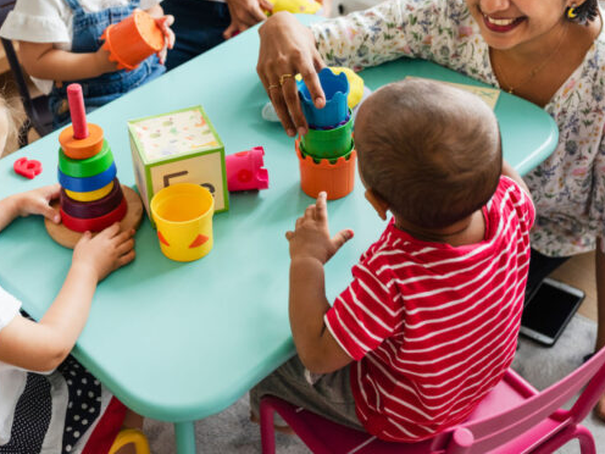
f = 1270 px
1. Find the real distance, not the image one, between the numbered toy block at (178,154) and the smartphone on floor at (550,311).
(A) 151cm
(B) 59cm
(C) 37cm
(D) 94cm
D
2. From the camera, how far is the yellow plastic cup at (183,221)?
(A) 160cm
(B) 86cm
A
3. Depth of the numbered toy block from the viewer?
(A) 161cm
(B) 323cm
A
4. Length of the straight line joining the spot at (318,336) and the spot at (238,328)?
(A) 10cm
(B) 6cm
A
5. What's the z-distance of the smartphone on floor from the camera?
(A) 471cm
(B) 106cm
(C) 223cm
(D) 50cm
C
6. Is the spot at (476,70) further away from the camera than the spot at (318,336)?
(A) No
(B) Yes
B
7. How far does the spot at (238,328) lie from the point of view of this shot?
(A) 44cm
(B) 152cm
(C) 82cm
B
